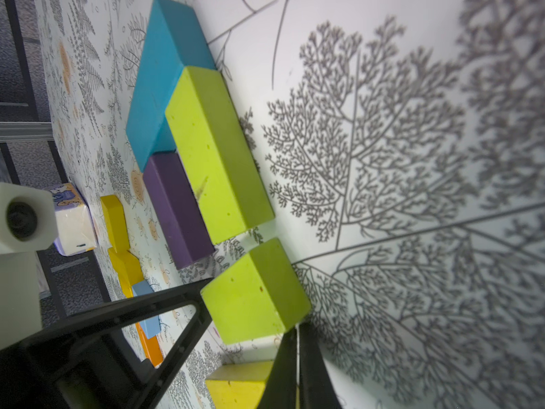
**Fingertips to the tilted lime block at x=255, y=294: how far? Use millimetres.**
27 mm

